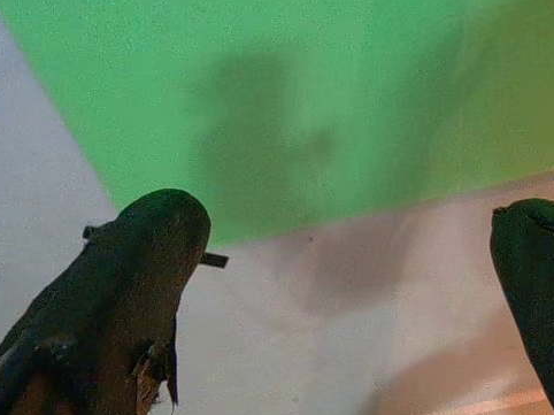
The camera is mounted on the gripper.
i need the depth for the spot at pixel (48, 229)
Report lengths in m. 0.385 m, roughly.
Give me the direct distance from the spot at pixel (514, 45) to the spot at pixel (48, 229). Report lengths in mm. It comes to 384 mm.
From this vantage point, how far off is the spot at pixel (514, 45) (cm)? I'd estimate 31.6 cm.
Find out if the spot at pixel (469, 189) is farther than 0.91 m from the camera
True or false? False
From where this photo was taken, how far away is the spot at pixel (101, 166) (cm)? Somewhere near 34.7 cm.
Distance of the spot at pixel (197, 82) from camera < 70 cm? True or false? True
